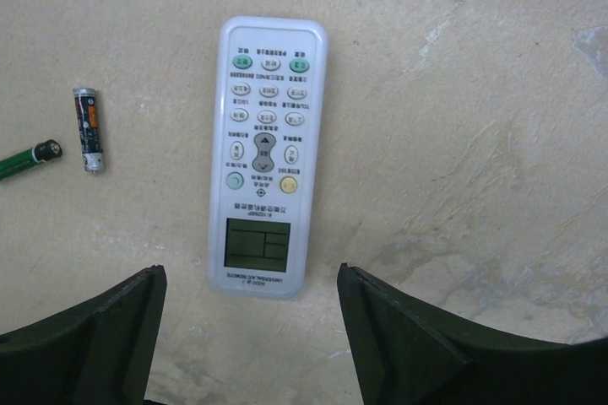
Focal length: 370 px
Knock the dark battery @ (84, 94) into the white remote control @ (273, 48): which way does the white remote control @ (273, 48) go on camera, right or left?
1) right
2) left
1) right
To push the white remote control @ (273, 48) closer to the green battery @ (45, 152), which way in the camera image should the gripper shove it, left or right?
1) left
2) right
1) left
